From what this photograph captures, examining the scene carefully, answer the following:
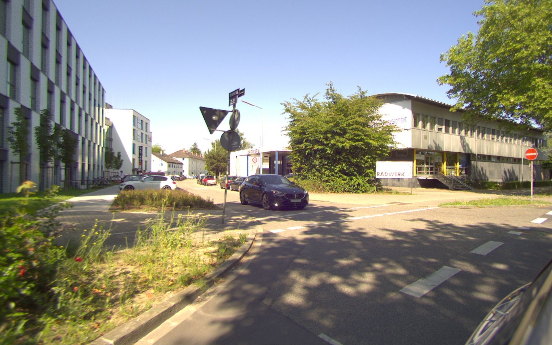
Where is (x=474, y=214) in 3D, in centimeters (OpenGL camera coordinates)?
(734, -159, -1038)

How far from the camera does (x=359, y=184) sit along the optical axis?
72.8ft

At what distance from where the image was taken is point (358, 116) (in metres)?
21.7

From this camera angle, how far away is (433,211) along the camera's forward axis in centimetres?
1124

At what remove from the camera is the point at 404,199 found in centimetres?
1665

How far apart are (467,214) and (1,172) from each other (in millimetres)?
27525

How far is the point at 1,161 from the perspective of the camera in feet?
65.1

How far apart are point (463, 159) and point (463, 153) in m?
0.72

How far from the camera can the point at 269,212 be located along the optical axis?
407 inches

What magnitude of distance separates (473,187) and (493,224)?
79.6ft

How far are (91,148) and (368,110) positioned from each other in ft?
145

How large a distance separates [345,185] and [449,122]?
1871cm

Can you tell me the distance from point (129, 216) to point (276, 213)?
15.5 feet

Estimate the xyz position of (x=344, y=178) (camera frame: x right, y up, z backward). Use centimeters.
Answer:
(562, -71, -2213)

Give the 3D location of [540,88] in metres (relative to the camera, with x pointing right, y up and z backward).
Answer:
(16.16, 4.70, -17.19)

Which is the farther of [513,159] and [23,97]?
[513,159]

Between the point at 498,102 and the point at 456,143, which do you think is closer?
the point at 498,102

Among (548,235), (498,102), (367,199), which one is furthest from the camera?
(498,102)

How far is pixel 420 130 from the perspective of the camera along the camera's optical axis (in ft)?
93.9

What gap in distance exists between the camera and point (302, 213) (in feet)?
33.3

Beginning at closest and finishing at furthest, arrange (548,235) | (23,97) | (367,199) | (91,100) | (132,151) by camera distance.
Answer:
1. (548,235)
2. (367,199)
3. (23,97)
4. (91,100)
5. (132,151)

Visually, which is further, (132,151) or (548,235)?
(132,151)

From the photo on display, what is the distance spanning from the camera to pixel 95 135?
51528mm
